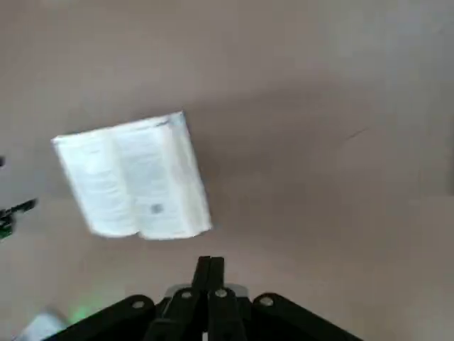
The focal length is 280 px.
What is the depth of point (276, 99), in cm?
42.8
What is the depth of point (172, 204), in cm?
53.1
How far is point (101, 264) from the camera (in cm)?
75.0
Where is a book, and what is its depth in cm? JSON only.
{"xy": [133, 175], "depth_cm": 55.3}
